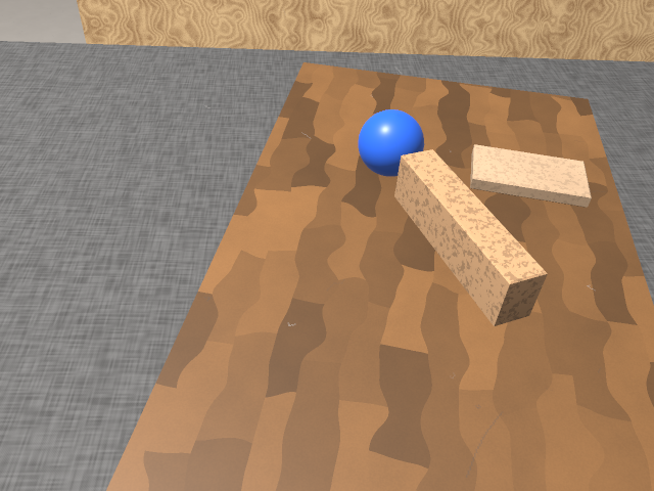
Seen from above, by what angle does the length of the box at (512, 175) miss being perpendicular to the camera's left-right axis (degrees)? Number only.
81

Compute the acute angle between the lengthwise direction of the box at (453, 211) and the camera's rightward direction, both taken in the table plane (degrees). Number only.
68

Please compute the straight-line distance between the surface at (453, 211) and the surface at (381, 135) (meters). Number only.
0.07

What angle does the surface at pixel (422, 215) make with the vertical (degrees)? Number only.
0

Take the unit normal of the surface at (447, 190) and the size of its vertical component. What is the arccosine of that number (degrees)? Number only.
0

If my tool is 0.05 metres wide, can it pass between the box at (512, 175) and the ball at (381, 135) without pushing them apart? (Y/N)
N

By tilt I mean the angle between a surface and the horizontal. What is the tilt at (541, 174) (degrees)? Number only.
0

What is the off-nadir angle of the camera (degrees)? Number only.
48

